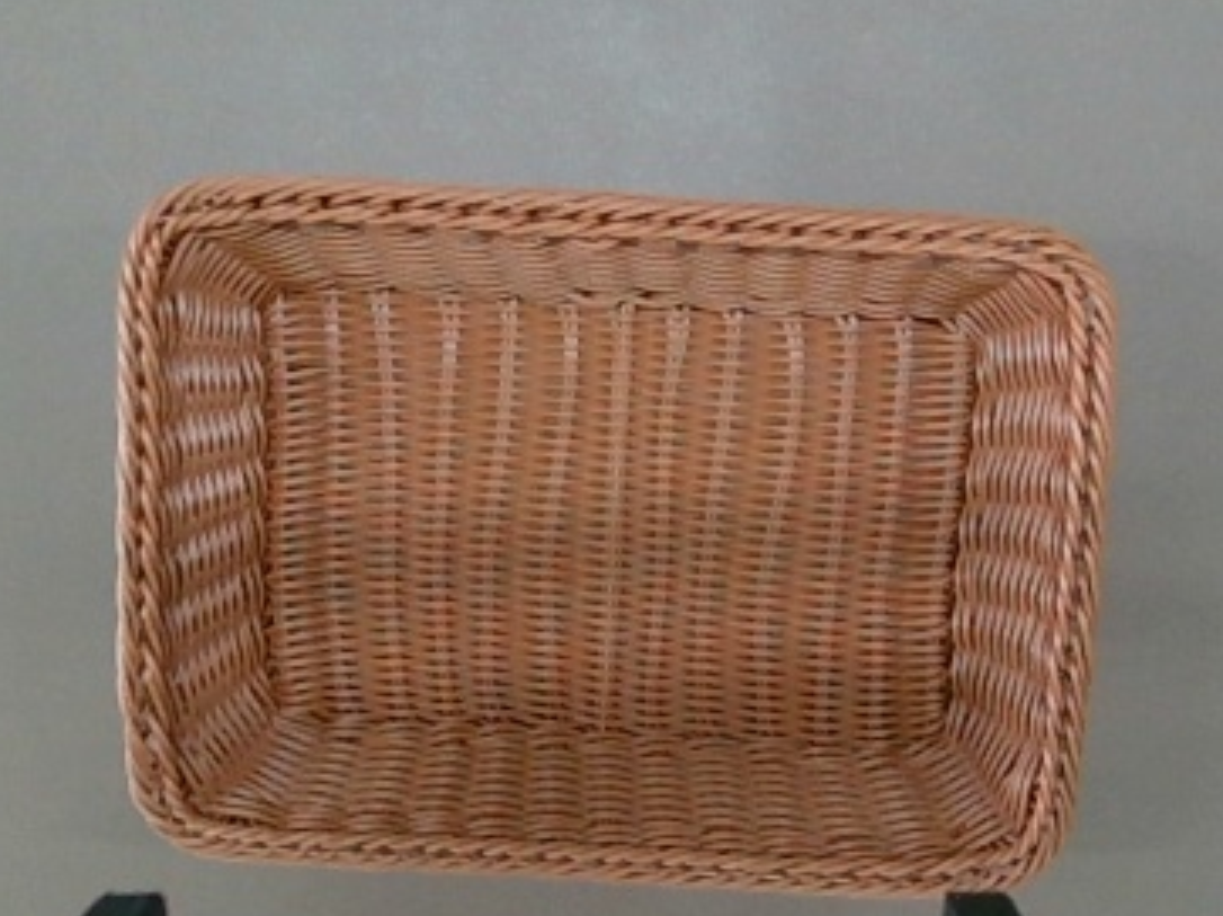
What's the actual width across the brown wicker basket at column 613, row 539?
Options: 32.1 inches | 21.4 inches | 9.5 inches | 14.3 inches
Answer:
9.5 inches
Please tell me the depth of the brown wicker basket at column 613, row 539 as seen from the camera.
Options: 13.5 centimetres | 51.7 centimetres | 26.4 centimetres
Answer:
51.7 centimetres
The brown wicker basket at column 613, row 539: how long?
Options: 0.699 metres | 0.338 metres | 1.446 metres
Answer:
0.338 metres
